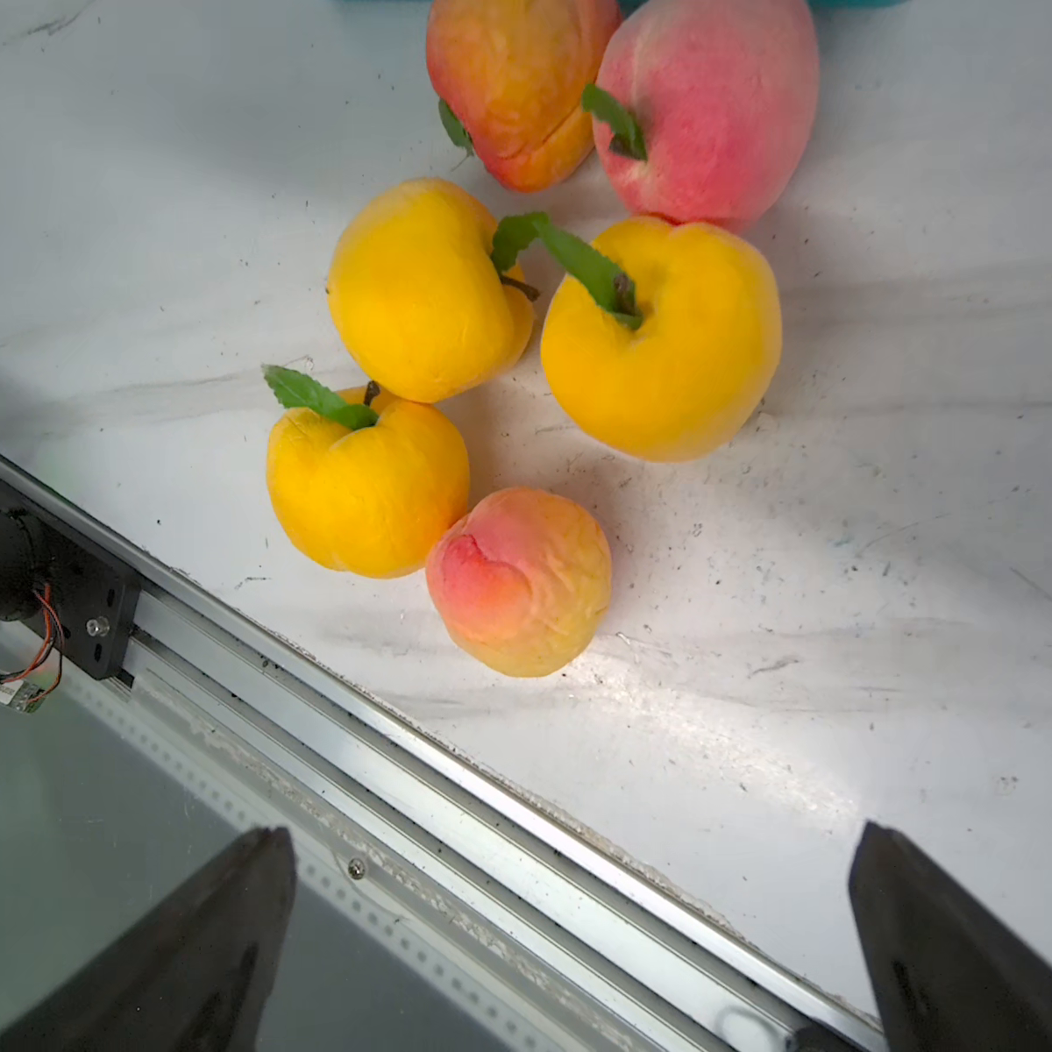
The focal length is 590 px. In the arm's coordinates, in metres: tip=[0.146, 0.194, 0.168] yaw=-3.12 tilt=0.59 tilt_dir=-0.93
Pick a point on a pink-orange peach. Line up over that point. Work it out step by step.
Pink-orange peach: at (522, 564)
Spot straight below the gripper: (713, 663)
Error right in the image ≈ -0.055 m
Error up in the image ≈ 0.039 m
Image right, in the arm's axes = (cos(yaw), sin(yaw)) = (cos(-3.12), sin(-3.12)) = (-1.000, -0.022)
Image up, in the arm's axes = (-sin(yaw), cos(yaw)) = (0.022, -1.000)
Move = error right · image right + error up · image up = -0.055 · (-1.000, -0.022) + 0.039 · (0.022, -1.000) = (0.056, -0.038) m
New position = tip + move = (0.146, 0.194) + (0.056, -0.038) = (0.202, 0.156) m
Distance to move = √(0.056² + (-0.038)²) = 0.068 m
Lined up to begin with (within 0.02 m)? 0.068 ≥ 0.02, so no
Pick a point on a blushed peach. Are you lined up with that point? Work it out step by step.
Blushed peach: at (510, 53)
Spot straight below the gripper: (713, 663)
Error right in the image ≈ -0.061 m
Error up in the image ≈ 0.200 m
Image right, in the arm's axes = (cos(yaw), sin(yaw)) = (cos(-3.12), sin(-3.12)) = (-1.000, -0.022)
Image up, in the arm's axes = (-sin(yaw), cos(yaw)) = (0.022, -1.000)
Move = error right · image right + error up · image up = -0.061 · (-1.000, -0.022) + 0.200 · (0.022, -1.000) = (0.065, -0.199) m
New position = tip + move = (0.146, 0.194) + (0.065, -0.199) = (0.211, -0.005) m
Distance to move = √(0.065² + (-0.199)²) = 0.209 m
Lined up (within 0.02 m)? 0.209 ≥ 0.02, so no
